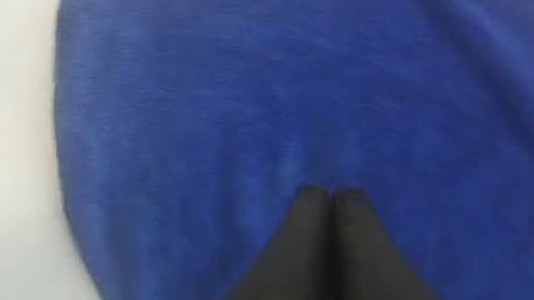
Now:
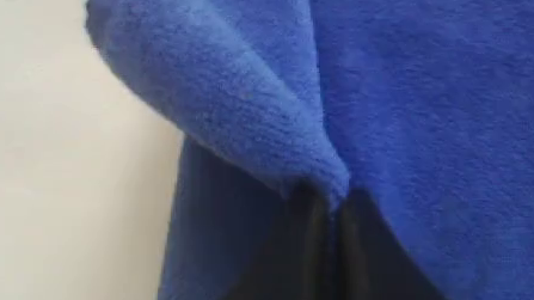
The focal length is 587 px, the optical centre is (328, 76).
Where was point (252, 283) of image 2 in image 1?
on the gripper
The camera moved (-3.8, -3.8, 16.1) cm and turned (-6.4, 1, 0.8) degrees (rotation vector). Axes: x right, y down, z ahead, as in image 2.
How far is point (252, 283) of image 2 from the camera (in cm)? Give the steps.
Same point in image 1: it moves with the camera, so can't triangulate
Depth by eye ≈ 8.1 cm
